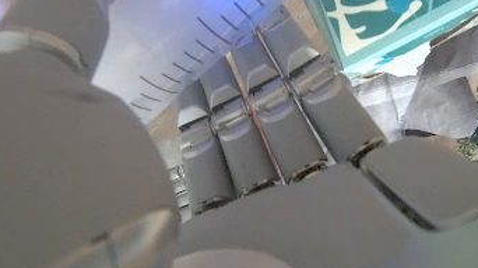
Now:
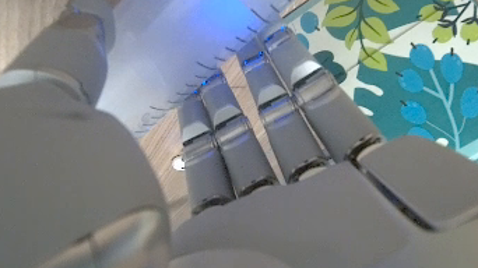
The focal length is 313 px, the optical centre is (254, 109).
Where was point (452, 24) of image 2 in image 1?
out of view
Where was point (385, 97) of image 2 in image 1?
out of view
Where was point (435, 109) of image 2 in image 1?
out of view
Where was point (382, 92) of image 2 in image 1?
out of view
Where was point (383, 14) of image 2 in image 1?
out of view
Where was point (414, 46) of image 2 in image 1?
out of view
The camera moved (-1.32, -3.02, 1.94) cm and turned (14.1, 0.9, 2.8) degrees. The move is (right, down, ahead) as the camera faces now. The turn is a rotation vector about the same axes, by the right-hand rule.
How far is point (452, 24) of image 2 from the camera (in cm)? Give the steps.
Match in image 1: out of view, so can't triangulate
Depth by eye ≈ 17.3 cm
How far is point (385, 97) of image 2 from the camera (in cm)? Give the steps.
Match in image 1: out of view, so can't triangulate
Depth by eye ≈ 18.0 cm
